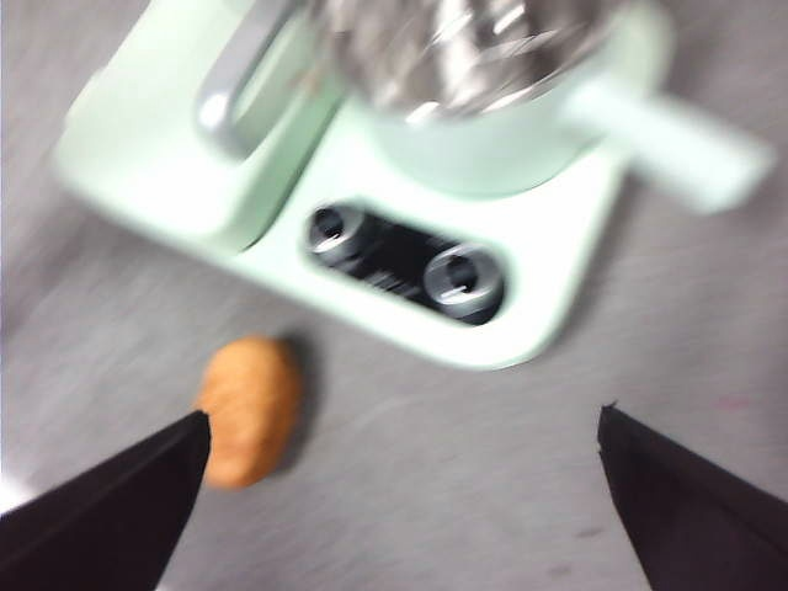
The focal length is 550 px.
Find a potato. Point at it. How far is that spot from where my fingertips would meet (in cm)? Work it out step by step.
Where the fingertips would meet: pixel (408, 427), depth ≈ 12.3 cm
Potato: pixel (251, 409), depth ≈ 32.9 cm
Ahead = object depth − fingertip depth = 32.9 − 12.3 = 20.6 cm
Right of the fingertips ≈ -9.1 cm
Down from the fingertips ≈ 3.9 cm
Total distance = √(ahead² + right² + down²) = √(20.6² + (-9.1)² + 3.9²) = 22.9 cm
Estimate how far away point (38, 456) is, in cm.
40.4
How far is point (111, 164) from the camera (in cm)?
36.2
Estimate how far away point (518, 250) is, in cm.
31.1
